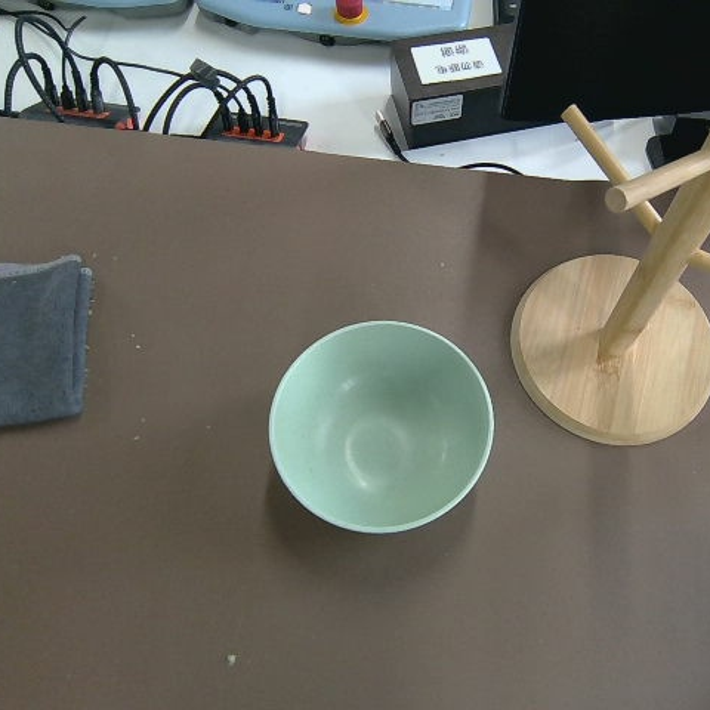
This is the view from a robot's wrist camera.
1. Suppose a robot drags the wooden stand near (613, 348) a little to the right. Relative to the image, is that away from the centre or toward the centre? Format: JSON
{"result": "away from the centre"}
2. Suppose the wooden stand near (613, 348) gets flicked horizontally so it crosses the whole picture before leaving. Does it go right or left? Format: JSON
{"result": "left"}
